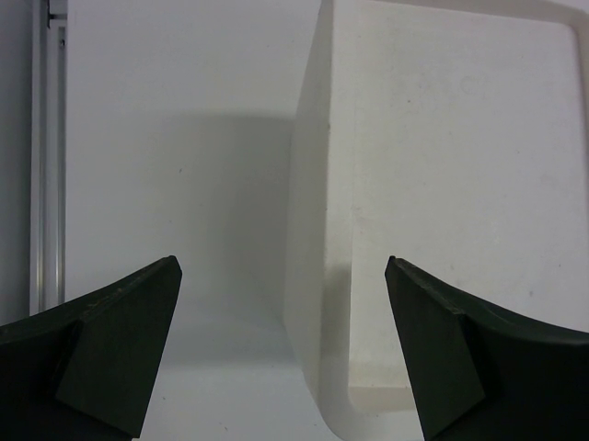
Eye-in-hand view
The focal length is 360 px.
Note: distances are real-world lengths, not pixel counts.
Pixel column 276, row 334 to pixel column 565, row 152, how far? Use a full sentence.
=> Pixel column 276, row 334 and pixel column 565, row 152 are 32.7 cm apart.
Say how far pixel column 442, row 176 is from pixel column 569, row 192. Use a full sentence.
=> A straight line from pixel column 442, row 176 to pixel column 569, row 192 would be 8.5 cm long.
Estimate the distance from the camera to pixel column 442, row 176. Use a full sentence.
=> Looking through the camera, pixel column 442, row 176 is about 21.7 cm away.
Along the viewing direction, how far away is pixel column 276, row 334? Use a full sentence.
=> Measured from the camera, pixel column 276, row 334 is 42.1 cm away.
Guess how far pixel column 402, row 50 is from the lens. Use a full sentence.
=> Seen from the camera, pixel column 402, row 50 lies at a depth of 22.6 cm.
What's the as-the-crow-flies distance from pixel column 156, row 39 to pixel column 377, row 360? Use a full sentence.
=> A string stretched from pixel column 156, row 39 to pixel column 377, row 360 would measure 46.1 cm.
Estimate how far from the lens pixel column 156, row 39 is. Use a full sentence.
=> In camera coordinates, pixel column 156, row 39 has a depth of 45.7 cm.
